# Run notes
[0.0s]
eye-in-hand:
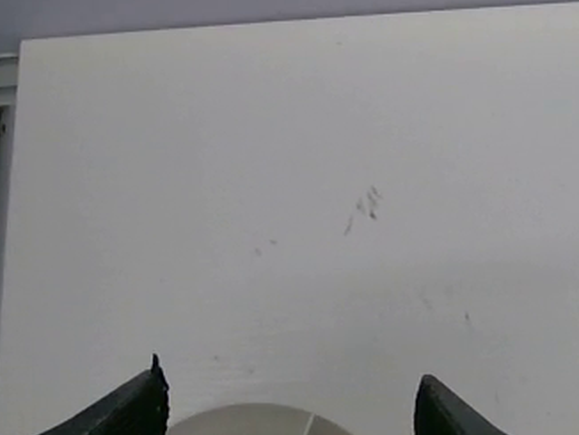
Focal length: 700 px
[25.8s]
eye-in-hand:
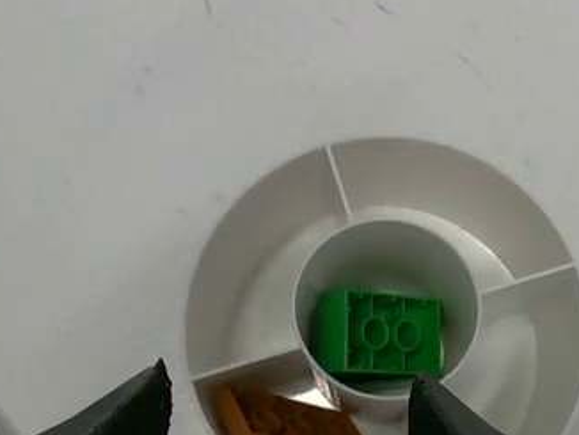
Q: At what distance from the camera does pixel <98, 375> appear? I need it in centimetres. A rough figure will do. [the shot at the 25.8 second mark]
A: 35 centimeters, roughly.
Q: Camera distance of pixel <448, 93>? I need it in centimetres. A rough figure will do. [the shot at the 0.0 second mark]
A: Depth: 53 centimeters.
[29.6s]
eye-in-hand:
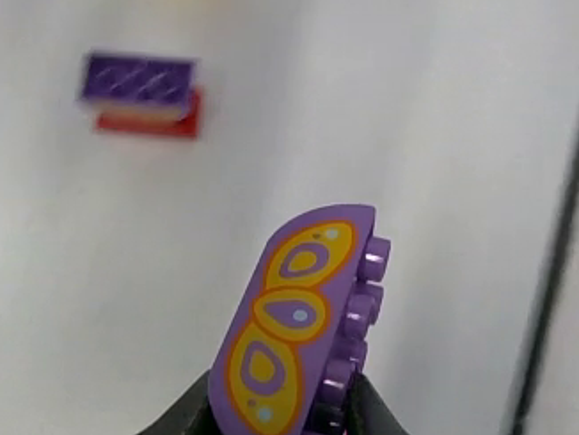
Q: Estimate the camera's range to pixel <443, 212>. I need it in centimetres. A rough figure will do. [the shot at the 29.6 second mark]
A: It's 43 centimeters away.
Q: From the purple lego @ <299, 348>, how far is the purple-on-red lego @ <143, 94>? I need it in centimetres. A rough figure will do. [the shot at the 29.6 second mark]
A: Looks like 31 centimeters.
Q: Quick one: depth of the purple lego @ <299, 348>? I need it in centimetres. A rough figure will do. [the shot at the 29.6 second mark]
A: It's roughly 13 centimeters from the lens.
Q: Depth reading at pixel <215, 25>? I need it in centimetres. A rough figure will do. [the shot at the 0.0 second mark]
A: 57 centimeters, roughly.
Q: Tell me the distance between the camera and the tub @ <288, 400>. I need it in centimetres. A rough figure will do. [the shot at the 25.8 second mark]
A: Its depth is about 26 centimeters.
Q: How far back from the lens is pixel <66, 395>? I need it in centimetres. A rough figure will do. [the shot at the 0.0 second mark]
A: It's 42 centimeters away.
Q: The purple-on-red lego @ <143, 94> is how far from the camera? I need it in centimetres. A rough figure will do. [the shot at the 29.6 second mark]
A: I'd estimate 41 centimeters.
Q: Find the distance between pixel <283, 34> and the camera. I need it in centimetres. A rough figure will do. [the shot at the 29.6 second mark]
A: 47 centimeters.
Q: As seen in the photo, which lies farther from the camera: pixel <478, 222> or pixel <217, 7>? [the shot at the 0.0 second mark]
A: Pixel <217, 7> is more distant.
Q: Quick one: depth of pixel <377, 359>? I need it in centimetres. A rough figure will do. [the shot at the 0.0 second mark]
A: Close to 43 centimeters.
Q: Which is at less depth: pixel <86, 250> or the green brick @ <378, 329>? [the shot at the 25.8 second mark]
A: The green brick @ <378, 329> is nearer.
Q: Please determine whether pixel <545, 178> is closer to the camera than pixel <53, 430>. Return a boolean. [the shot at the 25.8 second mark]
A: false
